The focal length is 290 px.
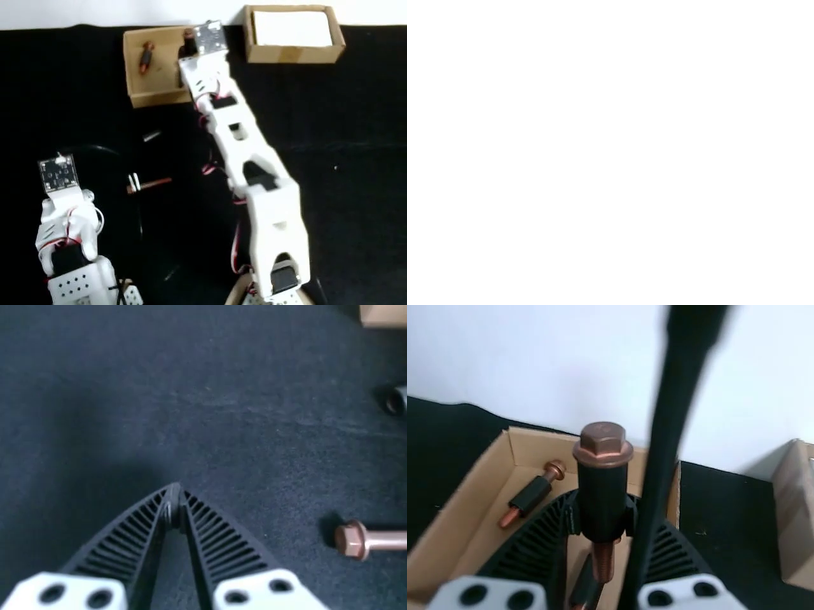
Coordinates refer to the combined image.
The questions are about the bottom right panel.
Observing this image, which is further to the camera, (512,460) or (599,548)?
(512,460)

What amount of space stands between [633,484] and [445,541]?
16.7cm

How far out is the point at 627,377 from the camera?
25.8cm

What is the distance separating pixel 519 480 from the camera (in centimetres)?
28.6

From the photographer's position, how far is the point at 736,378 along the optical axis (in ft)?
0.755

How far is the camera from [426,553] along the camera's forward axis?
188 mm

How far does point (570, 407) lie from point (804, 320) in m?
0.206

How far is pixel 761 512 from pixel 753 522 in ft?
0.048

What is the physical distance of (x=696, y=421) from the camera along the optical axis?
269 millimetres

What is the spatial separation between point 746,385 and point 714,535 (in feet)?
0.413

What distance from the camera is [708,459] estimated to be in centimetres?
29.4

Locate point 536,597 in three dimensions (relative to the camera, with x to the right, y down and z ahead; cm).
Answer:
(-1.8, 3.6, 7.2)

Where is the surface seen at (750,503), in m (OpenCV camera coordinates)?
(0.134, 0.048, 0.270)

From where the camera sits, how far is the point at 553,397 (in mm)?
298

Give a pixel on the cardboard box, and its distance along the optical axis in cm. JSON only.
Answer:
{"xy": [461, 527], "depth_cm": 22.2}

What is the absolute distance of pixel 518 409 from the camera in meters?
0.327

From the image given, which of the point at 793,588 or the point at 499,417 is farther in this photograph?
the point at 499,417

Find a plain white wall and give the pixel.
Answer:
(503,356)

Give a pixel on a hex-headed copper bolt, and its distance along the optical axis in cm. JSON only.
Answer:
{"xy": [603, 446], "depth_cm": 9.7}

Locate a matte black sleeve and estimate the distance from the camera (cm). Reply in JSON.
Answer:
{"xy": [600, 489], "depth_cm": 10.3}
